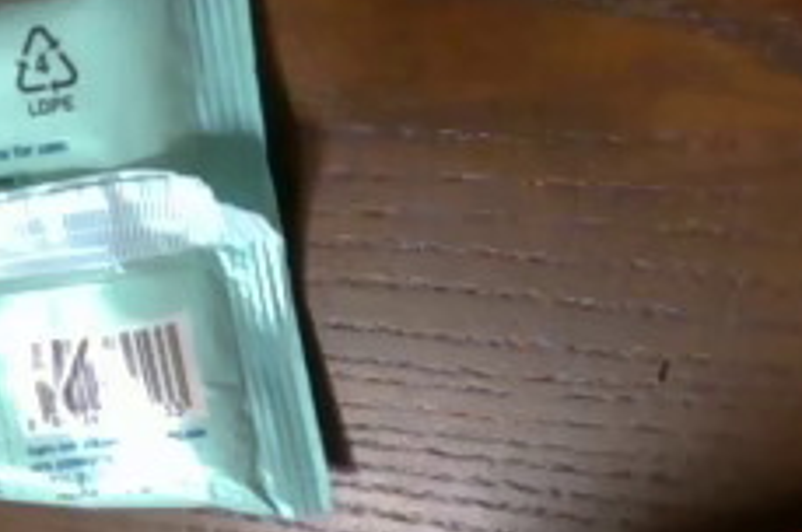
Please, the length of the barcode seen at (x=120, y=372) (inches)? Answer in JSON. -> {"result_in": 1.0}
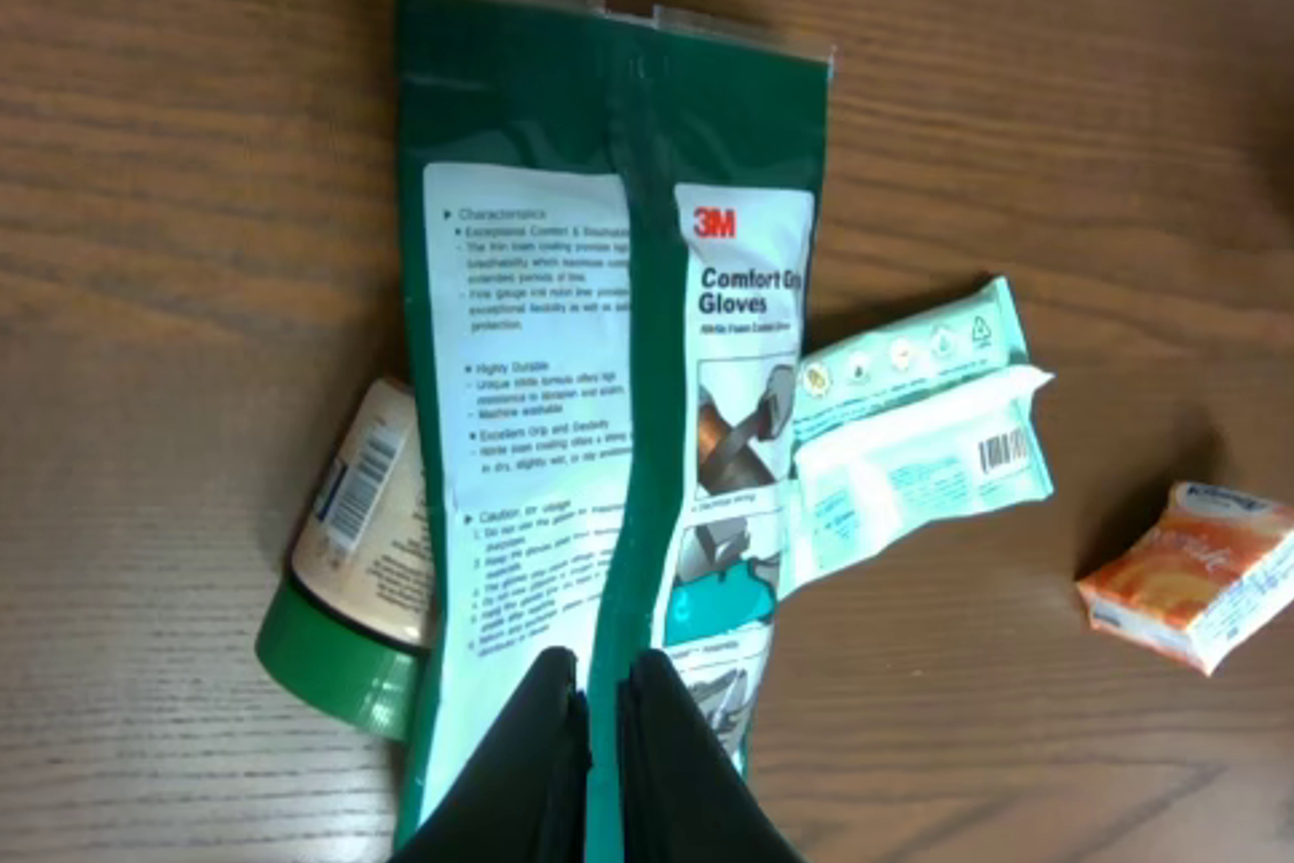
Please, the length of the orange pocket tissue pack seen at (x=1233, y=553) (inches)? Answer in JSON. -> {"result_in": 2.8}
